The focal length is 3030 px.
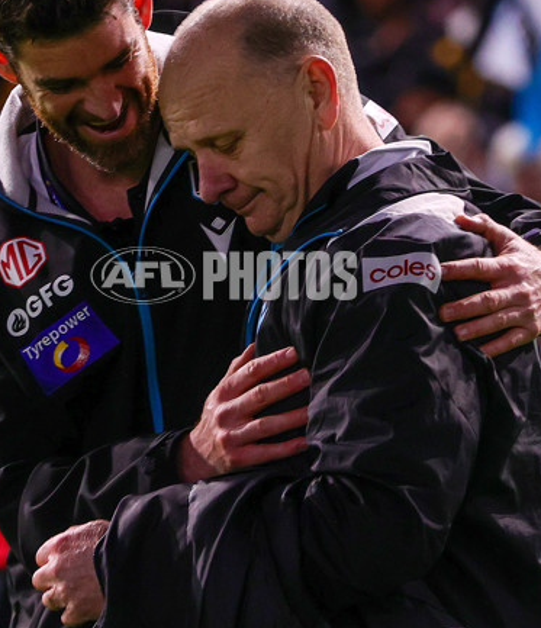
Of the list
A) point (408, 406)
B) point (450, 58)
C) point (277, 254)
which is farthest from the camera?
point (450, 58)

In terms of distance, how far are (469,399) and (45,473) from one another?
0.96 m

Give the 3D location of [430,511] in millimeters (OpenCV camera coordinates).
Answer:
(191, 237, 3643)

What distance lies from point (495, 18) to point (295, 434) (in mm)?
11363

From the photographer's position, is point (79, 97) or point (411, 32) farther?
point (411, 32)

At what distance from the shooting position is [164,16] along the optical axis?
546 cm

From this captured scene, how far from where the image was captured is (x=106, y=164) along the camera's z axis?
4811mm

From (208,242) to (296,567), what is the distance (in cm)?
117

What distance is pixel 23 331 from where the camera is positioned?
15.7 ft

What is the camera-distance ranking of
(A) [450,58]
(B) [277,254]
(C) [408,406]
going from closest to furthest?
(C) [408,406] < (B) [277,254] < (A) [450,58]

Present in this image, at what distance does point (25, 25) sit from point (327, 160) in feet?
2.04

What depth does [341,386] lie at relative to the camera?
146 inches

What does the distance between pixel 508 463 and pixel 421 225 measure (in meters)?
0.33

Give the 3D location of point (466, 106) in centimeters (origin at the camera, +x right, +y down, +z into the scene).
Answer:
(94, -99, 1454)

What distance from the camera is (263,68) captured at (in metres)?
4.13

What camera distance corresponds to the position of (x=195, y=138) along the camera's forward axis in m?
4.23

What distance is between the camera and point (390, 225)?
3880 mm

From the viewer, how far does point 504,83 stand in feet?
49.5

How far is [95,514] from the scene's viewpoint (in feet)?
14.1

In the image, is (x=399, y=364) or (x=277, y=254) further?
(x=277, y=254)

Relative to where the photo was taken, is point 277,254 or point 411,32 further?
point 411,32

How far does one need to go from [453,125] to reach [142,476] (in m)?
7.79

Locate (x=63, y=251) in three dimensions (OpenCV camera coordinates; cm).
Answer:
(-33, -10, 480)
